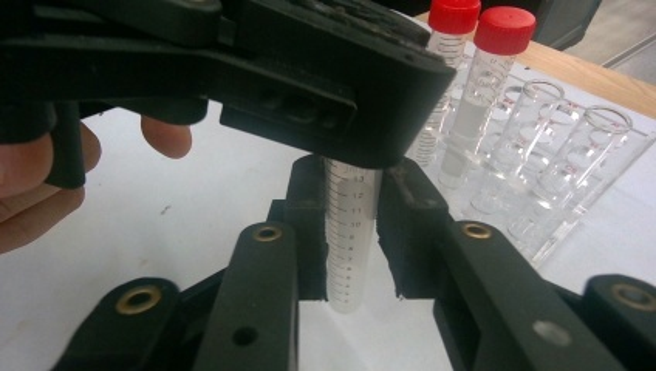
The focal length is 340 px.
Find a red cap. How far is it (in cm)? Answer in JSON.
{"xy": [506, 23], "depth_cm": 12.8}
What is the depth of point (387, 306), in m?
0.186
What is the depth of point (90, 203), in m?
0.241
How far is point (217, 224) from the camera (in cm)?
22.6
